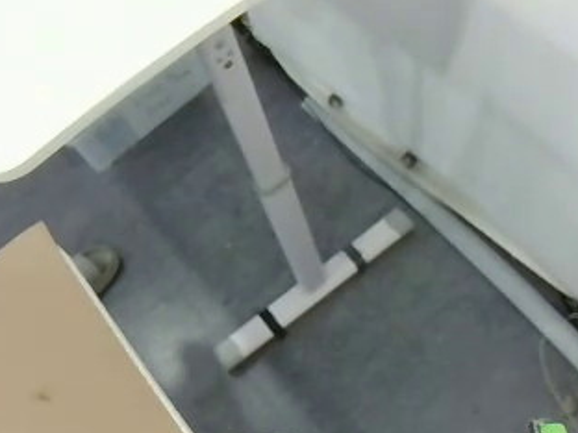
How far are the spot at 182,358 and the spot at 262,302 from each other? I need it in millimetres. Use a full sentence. As the crow flies, the spot at 182,358 to the spot at 262,302 is 218 millimetres.
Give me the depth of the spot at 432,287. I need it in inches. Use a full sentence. The camera sees the spot at 432,287 at a depth of 57.1 inches.
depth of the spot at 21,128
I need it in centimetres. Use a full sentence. In this image, the depth of the spot at 21,128 is roughly 55.2 centimetres.
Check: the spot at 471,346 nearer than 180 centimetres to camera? Yes.
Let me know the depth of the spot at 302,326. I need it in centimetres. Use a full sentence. The spot at 302,326 appears at a camera distance of 143.6 centimetres.
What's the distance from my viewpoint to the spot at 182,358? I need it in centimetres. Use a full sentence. From the viewpoint of this photo, the spot at 182,358 is 143.6 centimetres away.
